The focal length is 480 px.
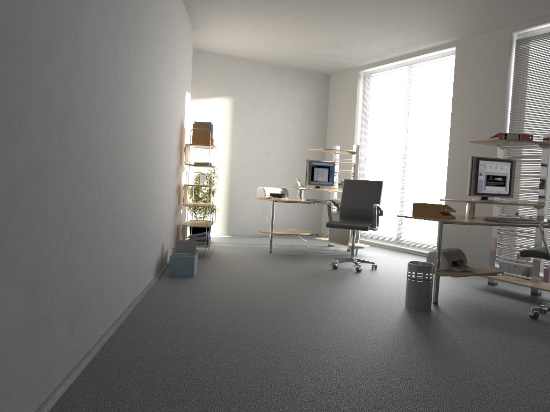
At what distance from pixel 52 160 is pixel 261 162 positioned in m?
6.38

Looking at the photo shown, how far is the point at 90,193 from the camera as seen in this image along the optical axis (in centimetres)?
244

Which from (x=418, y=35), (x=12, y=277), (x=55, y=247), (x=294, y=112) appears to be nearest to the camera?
(x=12, y=277)

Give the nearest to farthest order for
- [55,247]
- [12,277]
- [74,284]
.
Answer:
[12,277], [55,247], [74,284]

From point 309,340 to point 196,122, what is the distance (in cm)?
375

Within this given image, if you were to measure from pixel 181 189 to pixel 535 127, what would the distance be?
436 cm

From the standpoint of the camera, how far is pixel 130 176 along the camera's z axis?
331 cm

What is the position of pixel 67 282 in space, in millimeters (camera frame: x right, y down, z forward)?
(-947, 349, 2172)

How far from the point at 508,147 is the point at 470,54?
6.44 ft

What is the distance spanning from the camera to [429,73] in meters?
7.08

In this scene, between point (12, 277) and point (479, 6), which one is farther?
point (479, 6)

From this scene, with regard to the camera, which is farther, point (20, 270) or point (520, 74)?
point (520, 74)

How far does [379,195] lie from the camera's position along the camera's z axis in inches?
225

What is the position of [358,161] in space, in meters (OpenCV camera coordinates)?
(1.22, -0.65, 6.94)

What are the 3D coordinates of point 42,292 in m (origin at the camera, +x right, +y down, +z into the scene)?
(-0.93, 0.35, 1.90)

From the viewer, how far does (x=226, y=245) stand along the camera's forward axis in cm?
691

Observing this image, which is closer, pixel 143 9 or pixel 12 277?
pixel 12 277

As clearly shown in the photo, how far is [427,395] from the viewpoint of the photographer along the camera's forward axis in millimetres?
2277

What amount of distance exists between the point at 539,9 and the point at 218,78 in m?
4.57

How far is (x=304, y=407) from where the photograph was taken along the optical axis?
2090 mm

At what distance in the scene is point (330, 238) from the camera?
7007mm

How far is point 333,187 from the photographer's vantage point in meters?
7.34

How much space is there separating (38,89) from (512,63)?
18.7 ft
